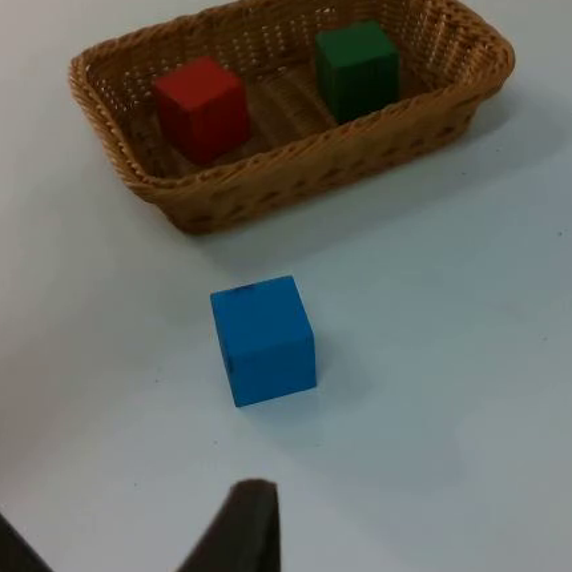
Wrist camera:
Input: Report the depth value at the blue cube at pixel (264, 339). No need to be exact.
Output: ~44 centimetres
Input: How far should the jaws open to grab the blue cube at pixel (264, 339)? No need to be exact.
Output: ~5 centimetres
